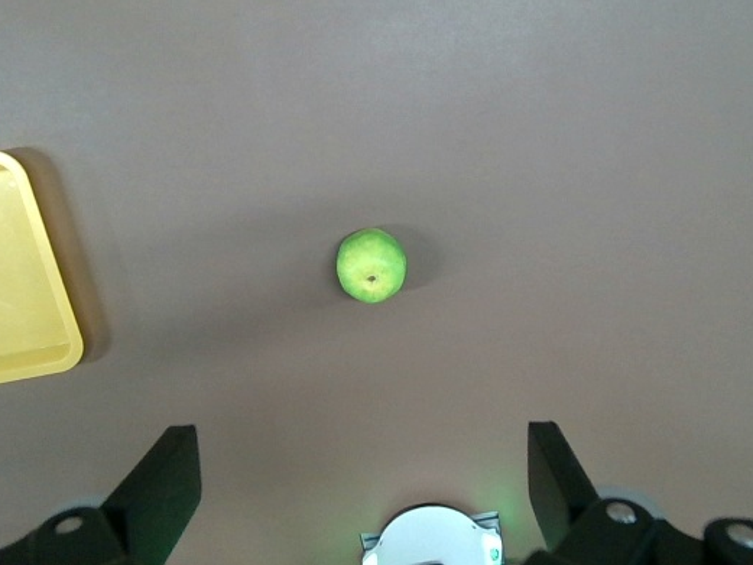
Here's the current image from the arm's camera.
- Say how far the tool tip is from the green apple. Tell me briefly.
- Roughly 43.1 cm.
